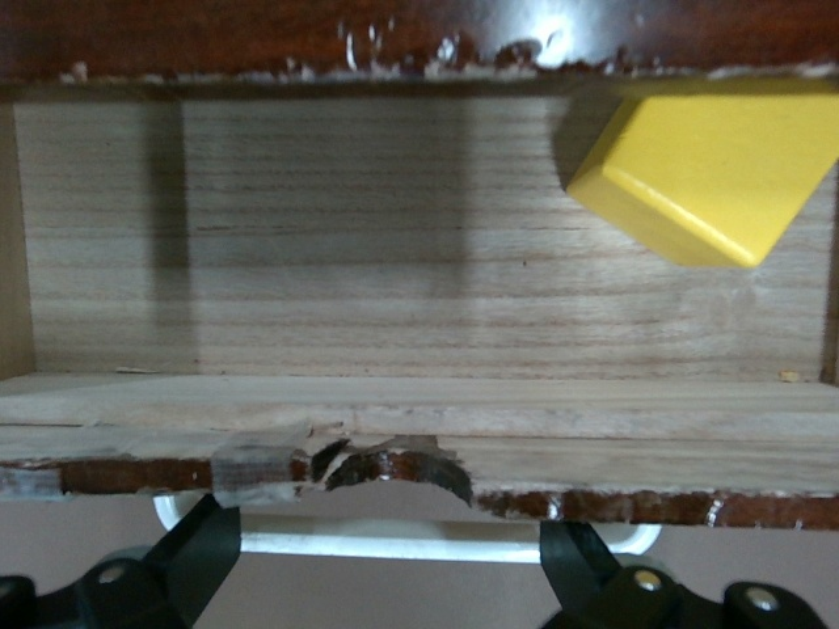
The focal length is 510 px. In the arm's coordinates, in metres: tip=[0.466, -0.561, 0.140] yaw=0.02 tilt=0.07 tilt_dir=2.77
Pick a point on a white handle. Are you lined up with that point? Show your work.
White handle: at (408, 537)
Where the gripper would land: (402, 475)
Offset right in the image ≈ 0.004 m
Offset up in the image ≈ -0.015 m
Image right, in the arm's axes = (cos(yaw), sin(yaw)) = (cos(0.02), sin(0.02)) = (1.000, 0.020)
Image up, in the arm's axes = (-sin(yaw), cos(yaw)) = (-0.020, 1.000)
Move = offset right · image right + offset up · image up = 0.004 · (1.000, 0.020) + (-0.015) · (-0.020, 1.000) = (0.004, -0.015) m
Target = tip + move = (0.466, -0.561) + (0.004, -0.015) = (0.470, -0.576) m
Distance to move = √(0.004² + (-0.015)²) = 0.016 m
Lined up (within 0.02 m)? 0.016 < 0.02, so yes
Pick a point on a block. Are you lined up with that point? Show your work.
Block: at (702, 171)
Where the gripper would land: (402, 475)
Offset right in the image ≈ 0.089 m
Offset up in the image ≈ 0.102 m
Image right, in the arm's axes = (cos(yaw), sin(yaw)) = (cos(0.02), sin(0.02)) = (1.000, 0.020)
Image up, in the arm's axes = (-sin(yaw), cos(yaw)) = (-0.020, 1.000)
Move = offset right · image right + offset up · image up = 0.089 · (1.000, 0.020) + 0.102 · (-0.020, 1.000) = (0.087, 0.104) m
Target = tip + move = (0.466, -0.561) + (0.087, 0.104) = (0.553, -0.457) m
Distance to move = √(0.087² + 0.104²) = 0.136 m
Lined up (within 0.02 m)? 0.136 ≥ 0.02, so no
